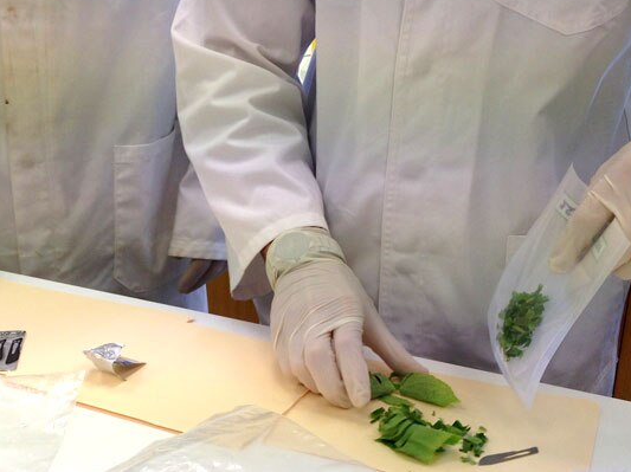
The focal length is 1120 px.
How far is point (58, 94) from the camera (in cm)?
104.5
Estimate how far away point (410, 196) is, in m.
0.877
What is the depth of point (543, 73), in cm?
83.4
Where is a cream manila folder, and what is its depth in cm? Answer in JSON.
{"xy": [87, 324], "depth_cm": 87.7}
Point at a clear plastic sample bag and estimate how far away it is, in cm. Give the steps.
Pixel: (547, 291)
Endpoints: (509, 383), (585, 185)
Span in pixels = √((585 - 509)² + (383 - 185)²) = 212 px
Actual span ≈ 14.0 cm
Distance = focal length · actual span / span in pixels = 1120 · 14.0 / 212 = 74.0 cm
